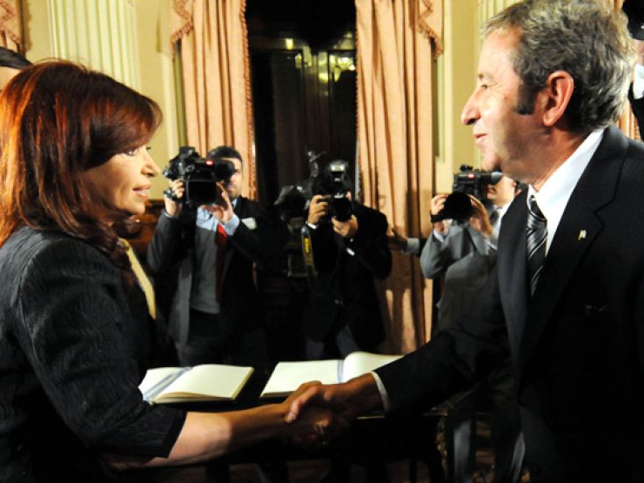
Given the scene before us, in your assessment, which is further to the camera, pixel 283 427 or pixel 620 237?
pixel 283 427

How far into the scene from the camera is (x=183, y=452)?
1053 mm

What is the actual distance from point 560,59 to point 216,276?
6.72ft

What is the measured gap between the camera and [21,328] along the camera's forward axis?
3.06 feet

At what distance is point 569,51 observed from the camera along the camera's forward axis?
1.13 meters

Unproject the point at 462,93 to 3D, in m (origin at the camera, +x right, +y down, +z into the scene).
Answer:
(1.09, -1.15, 4.41)

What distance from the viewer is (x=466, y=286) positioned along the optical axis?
2696 millimetres

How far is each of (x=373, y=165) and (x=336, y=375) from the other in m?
2.91

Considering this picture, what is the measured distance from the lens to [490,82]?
1.25 meters

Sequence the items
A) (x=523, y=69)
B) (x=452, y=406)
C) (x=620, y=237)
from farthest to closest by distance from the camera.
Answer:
(x=452, y=406) > (x=523, y=69) > (x=620, y=237)

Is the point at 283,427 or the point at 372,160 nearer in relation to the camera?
the point at 283,427

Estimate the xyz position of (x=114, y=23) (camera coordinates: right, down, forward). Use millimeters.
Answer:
(-1407, -1475, 3836)

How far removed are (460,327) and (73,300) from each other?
100 centimetres

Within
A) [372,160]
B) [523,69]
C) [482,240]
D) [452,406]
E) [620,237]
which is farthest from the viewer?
[372,160]

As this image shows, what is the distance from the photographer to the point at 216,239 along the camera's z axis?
9.39ft

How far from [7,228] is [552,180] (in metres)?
1.06

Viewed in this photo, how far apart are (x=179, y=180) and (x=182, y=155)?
7.0 inches

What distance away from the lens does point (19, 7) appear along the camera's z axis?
4027mm

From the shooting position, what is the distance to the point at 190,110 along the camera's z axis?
4.12m

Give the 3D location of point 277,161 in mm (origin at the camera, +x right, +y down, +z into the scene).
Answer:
(-358, -639, 4522)

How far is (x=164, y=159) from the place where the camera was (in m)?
4.30

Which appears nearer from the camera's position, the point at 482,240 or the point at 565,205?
the point at 565,205

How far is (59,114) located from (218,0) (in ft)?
11.2
